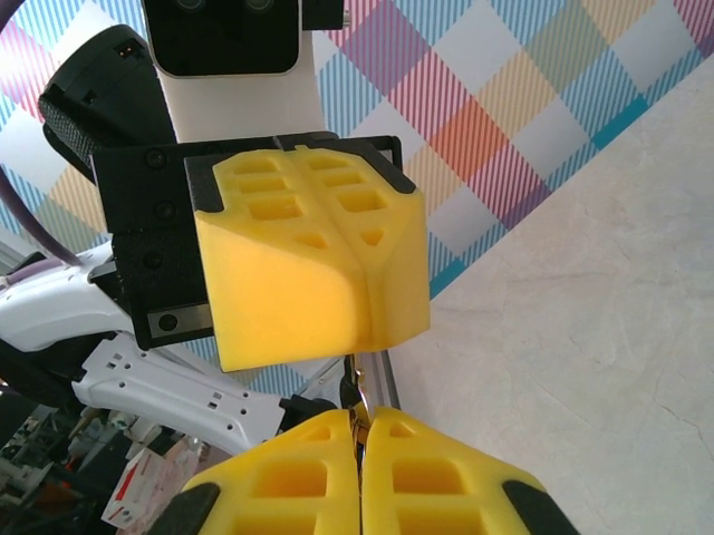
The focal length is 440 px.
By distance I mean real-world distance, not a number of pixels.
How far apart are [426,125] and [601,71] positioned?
0.256 metres

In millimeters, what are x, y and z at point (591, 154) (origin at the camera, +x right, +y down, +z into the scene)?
(365, -175, 661)

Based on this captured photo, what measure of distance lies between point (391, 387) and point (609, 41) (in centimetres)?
55.9

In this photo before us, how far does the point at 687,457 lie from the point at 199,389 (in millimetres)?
395

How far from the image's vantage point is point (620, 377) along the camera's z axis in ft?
1.193

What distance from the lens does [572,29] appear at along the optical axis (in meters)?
0.585

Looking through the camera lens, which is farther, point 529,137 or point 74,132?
point 529,137

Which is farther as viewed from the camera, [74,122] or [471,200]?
[471,200]

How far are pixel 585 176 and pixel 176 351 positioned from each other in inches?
21.39

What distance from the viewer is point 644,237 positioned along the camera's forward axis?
1.437ft

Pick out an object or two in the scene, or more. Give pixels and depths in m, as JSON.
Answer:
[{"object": "key", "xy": [357, 390], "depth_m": 0.089}]

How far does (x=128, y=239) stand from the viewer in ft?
0.430

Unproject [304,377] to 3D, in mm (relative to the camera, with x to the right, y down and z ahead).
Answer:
(-87, 196, 795)

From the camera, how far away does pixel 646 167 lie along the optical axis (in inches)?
19.64

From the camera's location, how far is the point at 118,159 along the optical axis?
0.402 ft

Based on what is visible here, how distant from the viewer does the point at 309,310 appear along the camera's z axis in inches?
3.03

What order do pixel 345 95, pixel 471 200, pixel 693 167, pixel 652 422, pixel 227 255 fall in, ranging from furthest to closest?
pixel 471 200 > pixel 345 95 > pixel 693 167 > pixel 652 422 > pixel 227 255

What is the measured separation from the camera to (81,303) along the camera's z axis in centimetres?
30.8
